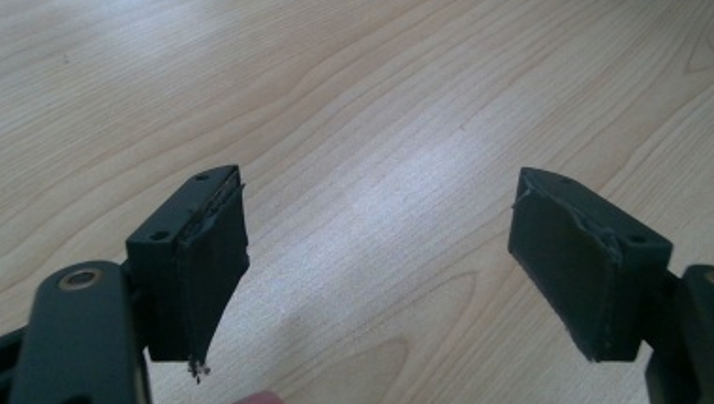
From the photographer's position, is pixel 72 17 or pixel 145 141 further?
pixel 72 17

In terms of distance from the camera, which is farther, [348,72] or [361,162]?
[348,72]

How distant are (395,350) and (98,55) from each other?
204 mm

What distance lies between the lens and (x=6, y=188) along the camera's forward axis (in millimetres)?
170

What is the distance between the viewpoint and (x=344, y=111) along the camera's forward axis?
0.653 feet

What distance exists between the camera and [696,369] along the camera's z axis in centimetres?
5.9

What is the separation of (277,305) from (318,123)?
0.088 m

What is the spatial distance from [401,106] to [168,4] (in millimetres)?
145

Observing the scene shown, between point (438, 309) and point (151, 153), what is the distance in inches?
5.56

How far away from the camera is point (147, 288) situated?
0.076 meters

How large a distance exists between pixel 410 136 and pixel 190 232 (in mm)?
134

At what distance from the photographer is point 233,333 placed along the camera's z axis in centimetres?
14.9

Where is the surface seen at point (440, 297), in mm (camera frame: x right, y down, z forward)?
(33, 37, 160)

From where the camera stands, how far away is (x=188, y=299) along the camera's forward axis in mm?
78

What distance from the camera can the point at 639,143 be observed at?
0.201 metres

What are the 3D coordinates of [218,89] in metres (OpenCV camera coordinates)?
(-0.069, -0.056, 0.201)

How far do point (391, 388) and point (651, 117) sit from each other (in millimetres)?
188

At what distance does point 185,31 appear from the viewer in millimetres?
218

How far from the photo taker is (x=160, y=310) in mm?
77

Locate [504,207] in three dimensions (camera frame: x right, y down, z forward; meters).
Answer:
(0.065, 0.002, 0.180)

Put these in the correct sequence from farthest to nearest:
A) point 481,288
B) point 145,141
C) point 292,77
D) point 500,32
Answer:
point 500,32 > point 292,77 > point 145,141 > point 481,288

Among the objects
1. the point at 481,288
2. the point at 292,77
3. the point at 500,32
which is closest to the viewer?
the point at 481,288
